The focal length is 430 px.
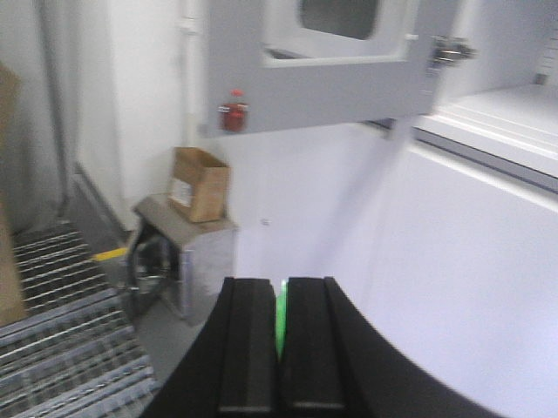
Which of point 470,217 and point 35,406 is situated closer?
point 470,217

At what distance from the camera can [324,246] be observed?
109.0 cm

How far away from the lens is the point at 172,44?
1591 millimetres

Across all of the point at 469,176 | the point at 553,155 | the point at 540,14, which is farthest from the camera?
the point at 540,14

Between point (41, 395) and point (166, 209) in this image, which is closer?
point (41, 395)

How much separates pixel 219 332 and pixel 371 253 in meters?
0.886

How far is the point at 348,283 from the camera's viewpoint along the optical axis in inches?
40.85

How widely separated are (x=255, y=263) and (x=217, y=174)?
0.321m

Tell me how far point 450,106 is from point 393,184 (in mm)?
177

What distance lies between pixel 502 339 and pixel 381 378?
767 millimetres

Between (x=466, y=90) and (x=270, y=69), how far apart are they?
49.0 cm

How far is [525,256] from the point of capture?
663 millimetres

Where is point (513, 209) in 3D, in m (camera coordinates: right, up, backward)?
(0.358, -0.023, -0.664)

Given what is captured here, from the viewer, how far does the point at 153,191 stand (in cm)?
183.2

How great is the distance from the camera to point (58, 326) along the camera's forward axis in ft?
4.352

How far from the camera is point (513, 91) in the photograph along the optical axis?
0.926 metres

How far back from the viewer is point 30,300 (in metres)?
1.372

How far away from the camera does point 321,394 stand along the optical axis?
0.081 meters

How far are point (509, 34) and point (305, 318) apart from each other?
3.166 feet

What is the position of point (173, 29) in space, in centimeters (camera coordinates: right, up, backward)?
(-38.1, 59.8, -156.8)

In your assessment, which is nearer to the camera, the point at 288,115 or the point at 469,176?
the point at 288,115

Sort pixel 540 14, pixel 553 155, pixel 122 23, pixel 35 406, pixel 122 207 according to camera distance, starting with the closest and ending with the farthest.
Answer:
pixel 553 155 < pixel 540 14 < pixel 35 406 < pixel 122 23 < pixel 122 207

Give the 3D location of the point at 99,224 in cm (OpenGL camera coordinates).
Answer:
(-84.4, -14.2, -204.8)
